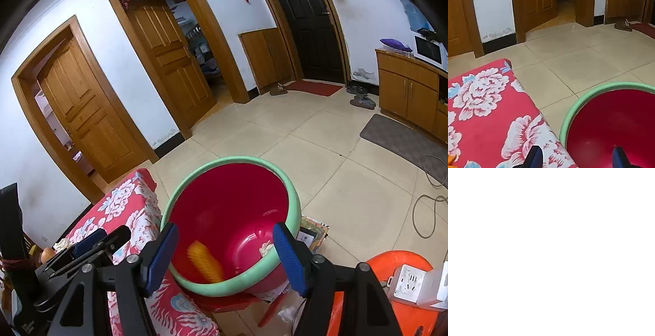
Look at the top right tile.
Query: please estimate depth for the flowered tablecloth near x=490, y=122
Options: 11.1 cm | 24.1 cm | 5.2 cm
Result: 24.1 cm
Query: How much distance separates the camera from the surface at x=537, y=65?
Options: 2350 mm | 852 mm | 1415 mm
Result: 1415 mm
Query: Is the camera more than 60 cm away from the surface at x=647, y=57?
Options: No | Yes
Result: Yes
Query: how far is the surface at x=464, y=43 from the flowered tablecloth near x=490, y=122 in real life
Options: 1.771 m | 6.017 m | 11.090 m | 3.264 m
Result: 1.771 m
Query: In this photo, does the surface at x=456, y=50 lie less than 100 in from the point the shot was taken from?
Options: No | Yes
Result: Yes
